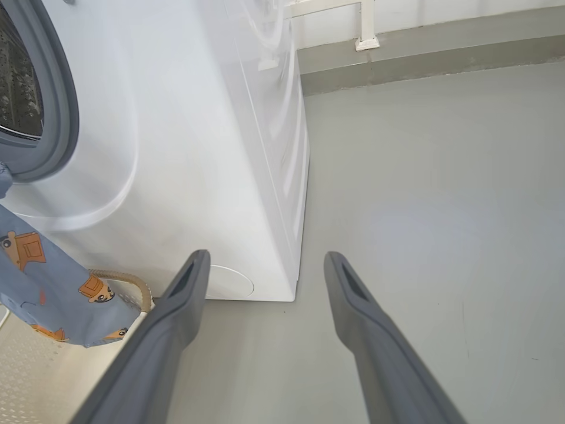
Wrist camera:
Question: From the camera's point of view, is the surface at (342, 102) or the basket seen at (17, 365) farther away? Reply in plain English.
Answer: Of the pair the basket seen at (17, 365) and the surface at (342, 102), the one farther out is the surface at (342, 102).

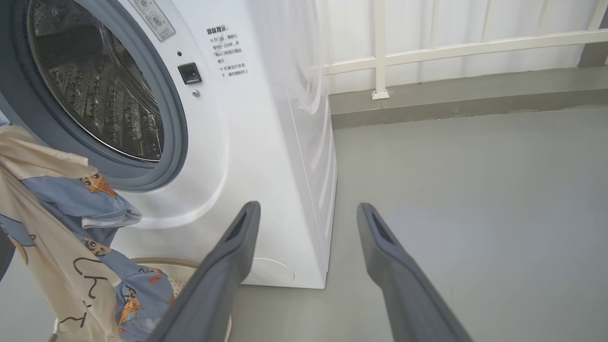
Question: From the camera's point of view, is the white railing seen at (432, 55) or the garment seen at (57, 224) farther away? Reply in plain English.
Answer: Of the pair the garment seen at (57, 224) and the white railing seen at (432, 55), the one farther out is the white railing.

